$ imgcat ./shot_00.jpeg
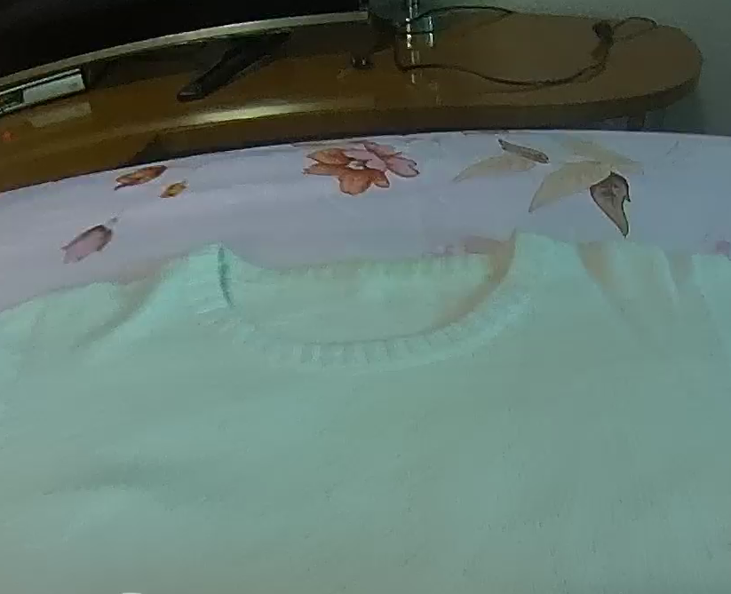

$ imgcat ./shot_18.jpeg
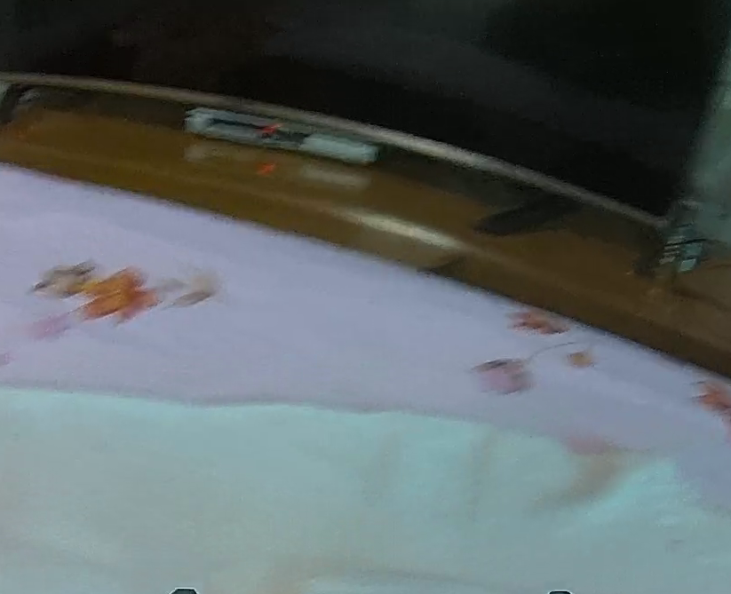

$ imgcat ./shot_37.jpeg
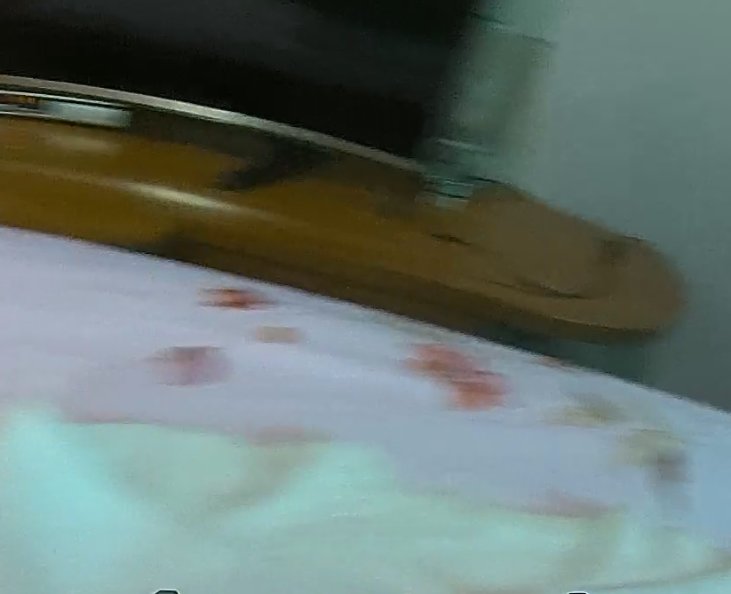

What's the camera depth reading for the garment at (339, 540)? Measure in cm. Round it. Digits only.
29
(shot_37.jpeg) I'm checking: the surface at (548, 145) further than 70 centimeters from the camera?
yes
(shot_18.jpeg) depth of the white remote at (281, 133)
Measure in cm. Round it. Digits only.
95
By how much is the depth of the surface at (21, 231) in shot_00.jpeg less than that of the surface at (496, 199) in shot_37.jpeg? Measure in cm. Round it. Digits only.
70
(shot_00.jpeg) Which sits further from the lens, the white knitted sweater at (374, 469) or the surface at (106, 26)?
surface at (106, 26)
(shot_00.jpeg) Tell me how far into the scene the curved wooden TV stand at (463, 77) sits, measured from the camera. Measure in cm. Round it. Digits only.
79
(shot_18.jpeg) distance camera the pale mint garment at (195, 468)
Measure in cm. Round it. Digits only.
26
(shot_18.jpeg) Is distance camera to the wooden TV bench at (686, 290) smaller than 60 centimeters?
no
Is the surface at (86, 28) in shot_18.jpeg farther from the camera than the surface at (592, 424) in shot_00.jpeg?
yes
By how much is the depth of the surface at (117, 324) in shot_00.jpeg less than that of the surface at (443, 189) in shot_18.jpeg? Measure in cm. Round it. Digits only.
61
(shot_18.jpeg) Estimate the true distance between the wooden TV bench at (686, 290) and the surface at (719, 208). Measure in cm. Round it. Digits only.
22
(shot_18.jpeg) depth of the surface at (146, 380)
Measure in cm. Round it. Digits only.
30
